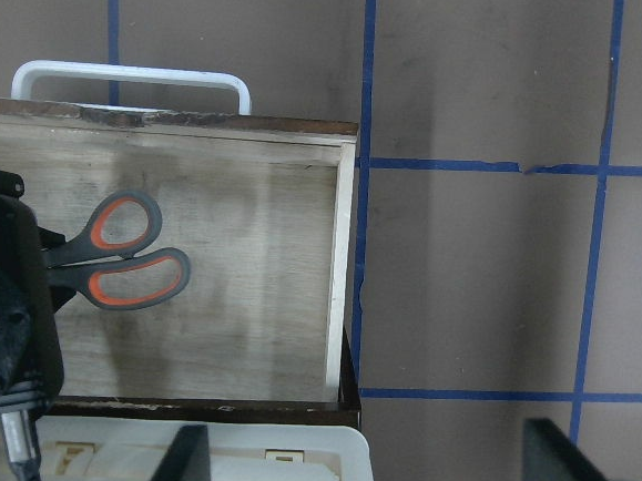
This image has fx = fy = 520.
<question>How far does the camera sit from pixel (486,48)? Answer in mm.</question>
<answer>It's about 488mm away.</answer>
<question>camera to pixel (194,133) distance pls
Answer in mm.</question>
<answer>It's about 337mm away.</answer>
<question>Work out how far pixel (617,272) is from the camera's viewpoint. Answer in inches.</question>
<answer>The depth is 20in.</answer>
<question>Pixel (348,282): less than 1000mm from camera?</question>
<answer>yes</answer>
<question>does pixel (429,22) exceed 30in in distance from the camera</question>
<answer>no</answer>
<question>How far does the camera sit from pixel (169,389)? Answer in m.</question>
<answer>I'd estimate 0.40m.</answer>
